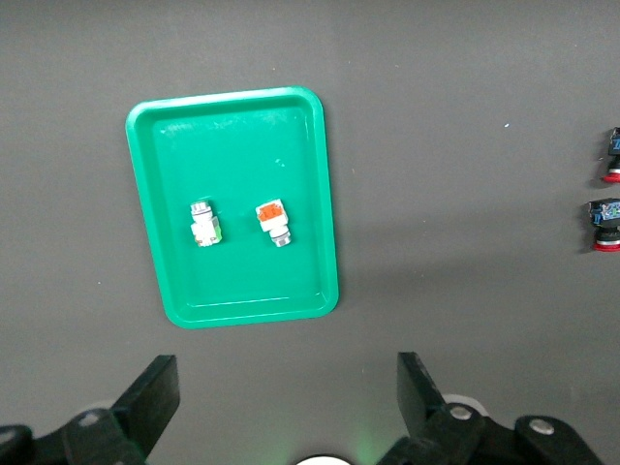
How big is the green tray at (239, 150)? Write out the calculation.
True size: about 32.9 cm
Edges: (222, 94), (245, 323)
Size in the image = sqrt((245 - 222)^2 + (323 - 94)^2) = 230 px
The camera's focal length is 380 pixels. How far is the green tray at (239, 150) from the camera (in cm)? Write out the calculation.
Depth = focal length * true size / size in the image = 380 * 32.9 / 230 = 54.4 cm
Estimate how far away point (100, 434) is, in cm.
9.8
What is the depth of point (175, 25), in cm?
48.9
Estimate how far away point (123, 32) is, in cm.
49.0
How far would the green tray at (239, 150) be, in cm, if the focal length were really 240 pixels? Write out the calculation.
Depth = focal length * true size / size in the image = 240 * 32.9 / 230 = 34.3 cm
